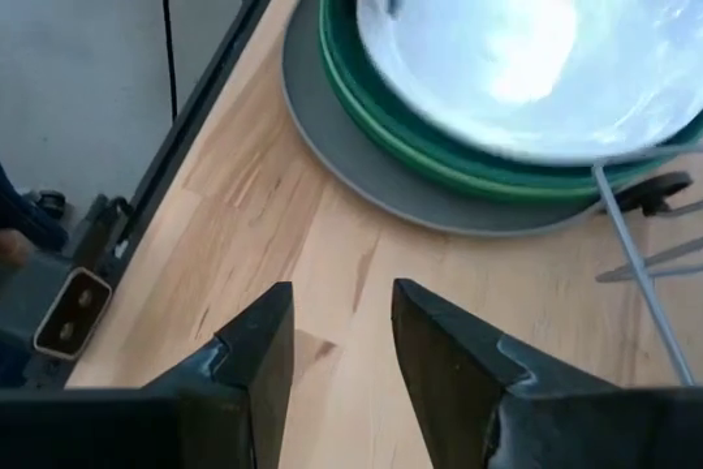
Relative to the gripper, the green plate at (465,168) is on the right.
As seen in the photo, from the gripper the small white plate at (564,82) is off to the right.
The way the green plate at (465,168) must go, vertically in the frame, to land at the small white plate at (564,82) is up.
